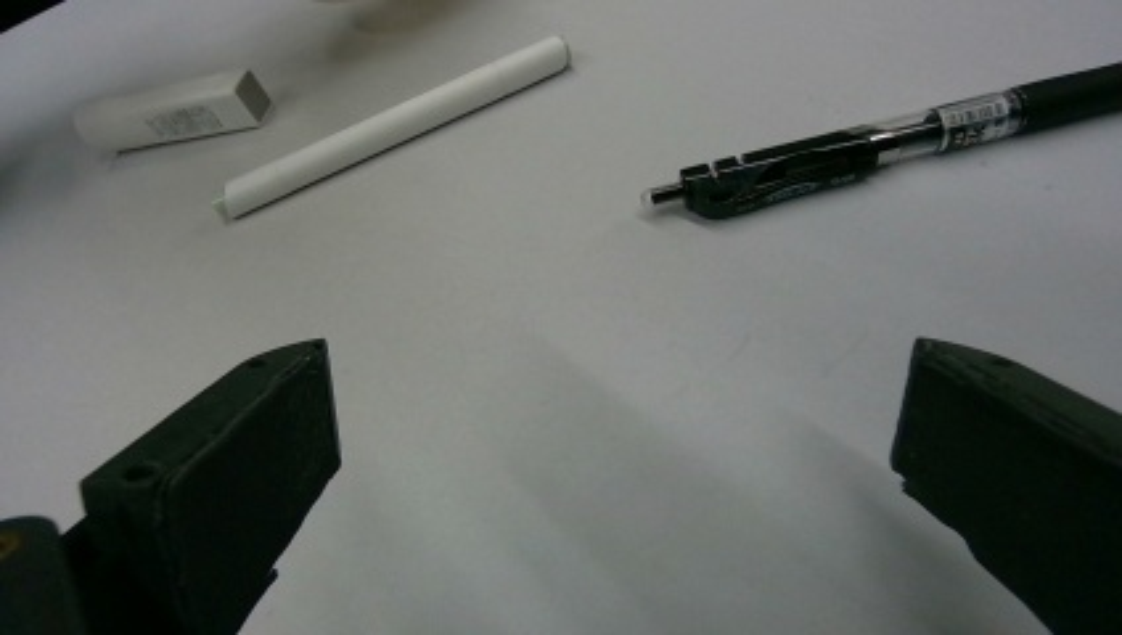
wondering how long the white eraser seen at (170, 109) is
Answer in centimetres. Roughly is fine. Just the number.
9
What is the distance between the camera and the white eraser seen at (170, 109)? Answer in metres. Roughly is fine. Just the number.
0.25
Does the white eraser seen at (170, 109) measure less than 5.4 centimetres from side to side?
Yes
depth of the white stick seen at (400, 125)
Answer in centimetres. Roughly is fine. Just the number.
21
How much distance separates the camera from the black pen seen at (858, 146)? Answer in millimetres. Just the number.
149
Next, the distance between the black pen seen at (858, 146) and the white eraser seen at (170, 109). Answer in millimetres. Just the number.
274
